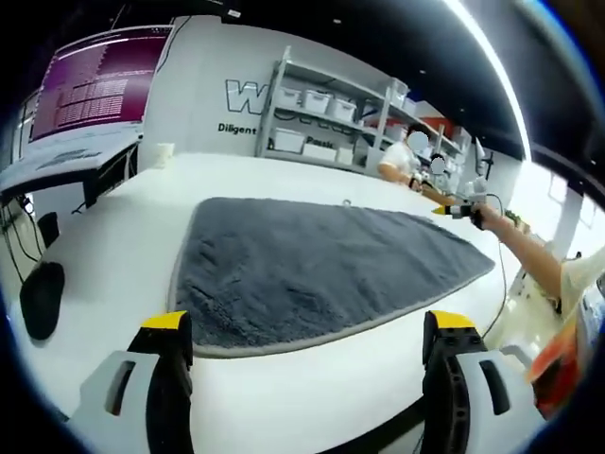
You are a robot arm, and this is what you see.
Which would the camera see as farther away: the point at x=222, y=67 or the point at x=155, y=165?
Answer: The point at x=222, y=67
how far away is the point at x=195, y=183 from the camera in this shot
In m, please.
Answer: 0.46 metres
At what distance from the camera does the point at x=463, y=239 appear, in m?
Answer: 0.50 metres
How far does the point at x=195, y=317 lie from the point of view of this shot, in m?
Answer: 0.13 metres
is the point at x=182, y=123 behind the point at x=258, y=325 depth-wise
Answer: Yep
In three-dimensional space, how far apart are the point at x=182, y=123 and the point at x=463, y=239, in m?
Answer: 2.87 metres
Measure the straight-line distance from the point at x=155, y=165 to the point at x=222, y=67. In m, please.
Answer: 2.36 metres
